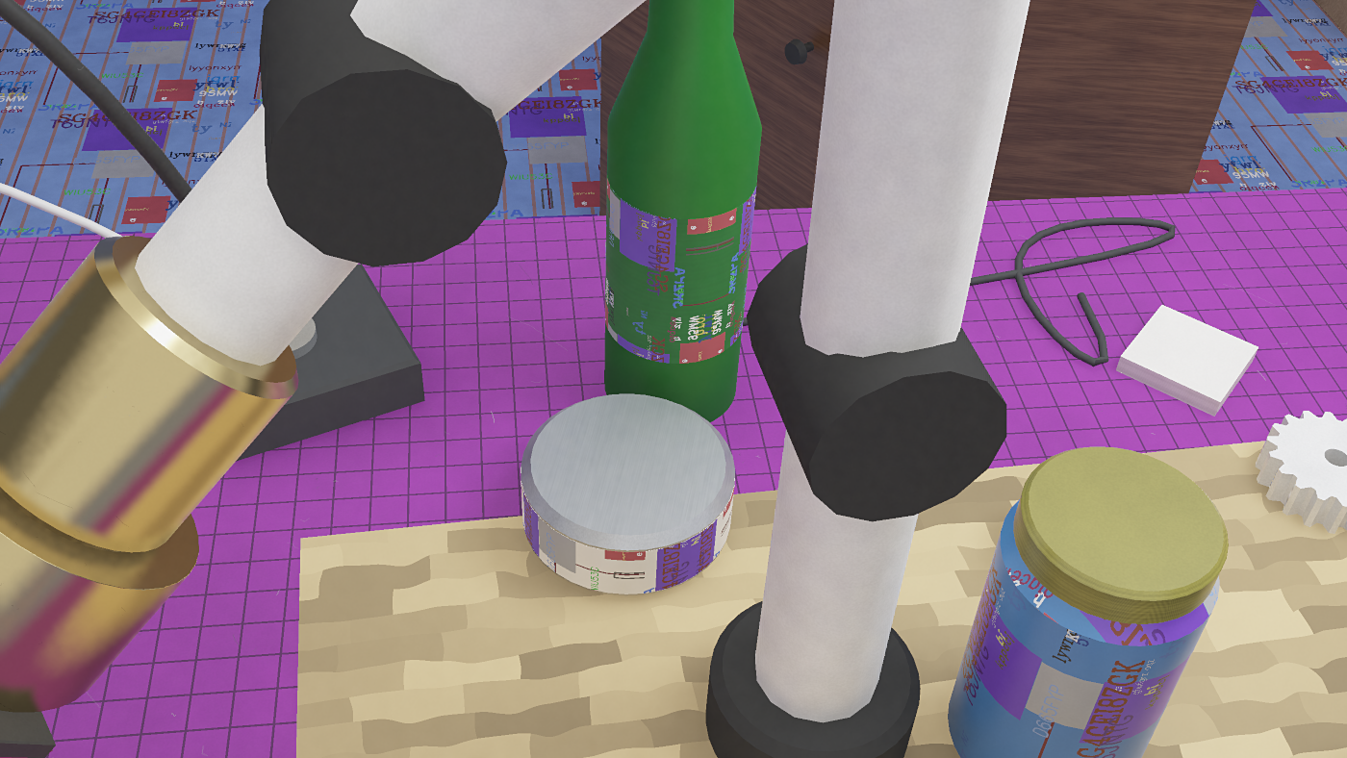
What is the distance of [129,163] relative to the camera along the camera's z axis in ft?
7.292

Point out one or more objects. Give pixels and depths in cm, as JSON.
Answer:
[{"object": "jar", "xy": [1088, 609], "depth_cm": 42.3}]

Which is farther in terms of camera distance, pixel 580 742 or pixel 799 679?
pixel 580 742

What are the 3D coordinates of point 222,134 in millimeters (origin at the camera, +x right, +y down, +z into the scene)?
(-723, -393, 2291)

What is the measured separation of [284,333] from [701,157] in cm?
21.3

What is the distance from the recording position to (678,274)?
567mm

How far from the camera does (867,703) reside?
48.5cm

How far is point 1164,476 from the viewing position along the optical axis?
449 mm

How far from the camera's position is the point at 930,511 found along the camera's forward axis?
1.962 ft

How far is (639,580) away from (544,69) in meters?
0.265

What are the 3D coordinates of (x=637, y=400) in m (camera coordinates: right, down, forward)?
(-0.015, 0.009, 0.589)

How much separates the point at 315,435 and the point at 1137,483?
0.342 m

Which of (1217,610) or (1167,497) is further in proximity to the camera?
(1217,610)

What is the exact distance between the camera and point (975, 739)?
0.491 metres

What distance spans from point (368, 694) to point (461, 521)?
3.48 inches

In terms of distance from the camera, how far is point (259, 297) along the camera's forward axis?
35.1cm

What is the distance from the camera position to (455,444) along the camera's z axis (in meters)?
0.615
